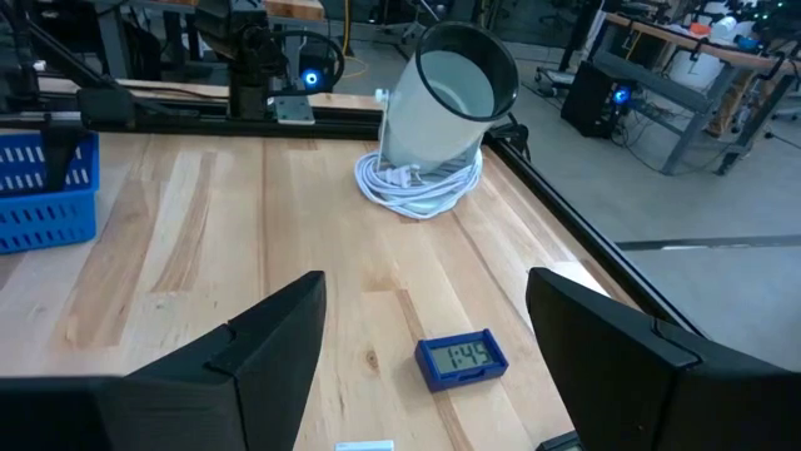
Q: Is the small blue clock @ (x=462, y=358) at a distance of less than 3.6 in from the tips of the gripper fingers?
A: No
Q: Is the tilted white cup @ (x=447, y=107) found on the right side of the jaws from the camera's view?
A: Yes
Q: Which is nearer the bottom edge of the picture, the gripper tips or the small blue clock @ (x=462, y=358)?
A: The small blue clock @ (x=462, y=358)
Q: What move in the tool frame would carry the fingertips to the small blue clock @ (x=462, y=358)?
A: 37 mm to the right, then 146 mm down, then 154 mm forward
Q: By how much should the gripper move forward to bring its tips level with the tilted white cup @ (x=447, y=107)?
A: About 282 mm
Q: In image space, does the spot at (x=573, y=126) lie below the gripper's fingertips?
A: No
